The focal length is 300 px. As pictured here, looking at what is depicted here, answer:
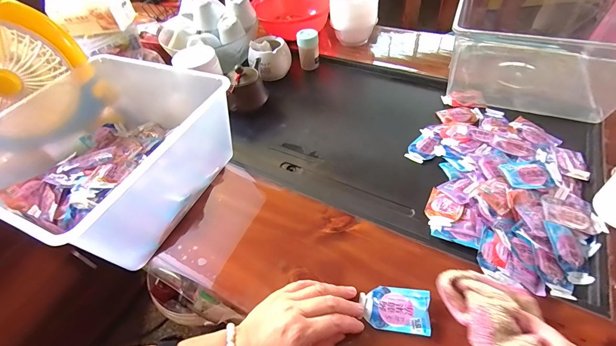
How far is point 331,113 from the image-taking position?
2.057 ft

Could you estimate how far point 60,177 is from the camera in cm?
46.0

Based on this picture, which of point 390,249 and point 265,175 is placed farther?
point 265,175

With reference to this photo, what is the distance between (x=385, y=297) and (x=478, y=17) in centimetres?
118.1

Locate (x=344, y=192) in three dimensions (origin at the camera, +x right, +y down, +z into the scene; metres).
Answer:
(0.059, 0.032, 0.495)

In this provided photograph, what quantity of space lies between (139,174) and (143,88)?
0.357 m

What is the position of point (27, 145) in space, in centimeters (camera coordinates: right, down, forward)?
(-51.9, -5.2, 56.0)

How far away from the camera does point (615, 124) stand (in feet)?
1.772

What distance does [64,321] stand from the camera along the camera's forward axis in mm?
902

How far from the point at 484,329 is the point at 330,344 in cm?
15.2

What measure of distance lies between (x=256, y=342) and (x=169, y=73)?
20.10 inches

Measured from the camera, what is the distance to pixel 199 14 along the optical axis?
71.0 cm

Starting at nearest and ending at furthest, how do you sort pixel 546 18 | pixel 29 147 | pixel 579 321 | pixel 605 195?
1. pixel 579 321
2. pixel 605 195
3. pixel 29 147
4. pixel 546 18

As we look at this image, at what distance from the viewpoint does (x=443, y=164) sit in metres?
0.506

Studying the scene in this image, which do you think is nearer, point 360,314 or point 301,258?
point 360,314

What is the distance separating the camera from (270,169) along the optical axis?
54.9 centimetres

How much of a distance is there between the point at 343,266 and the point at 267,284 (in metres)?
0.101

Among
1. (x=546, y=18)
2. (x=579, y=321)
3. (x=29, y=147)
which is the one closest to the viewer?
(x=579, y=321)

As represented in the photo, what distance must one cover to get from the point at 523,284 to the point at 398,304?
0.152 meters

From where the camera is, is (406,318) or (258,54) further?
(258,54)

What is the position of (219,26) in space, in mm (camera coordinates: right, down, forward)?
(-199, -331, 681)

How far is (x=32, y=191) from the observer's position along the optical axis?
0.477m

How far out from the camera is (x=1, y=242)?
26.98 inches
